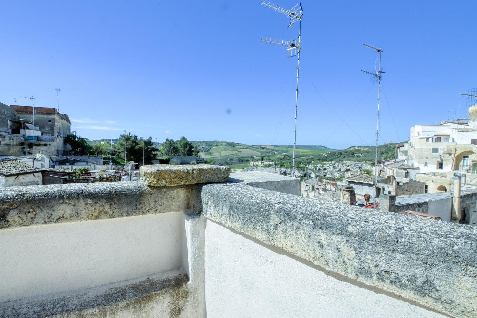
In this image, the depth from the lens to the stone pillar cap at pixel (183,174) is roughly 6.9 ft.
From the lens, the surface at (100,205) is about 6.7 ft away.
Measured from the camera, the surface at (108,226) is 6.8 ft away.
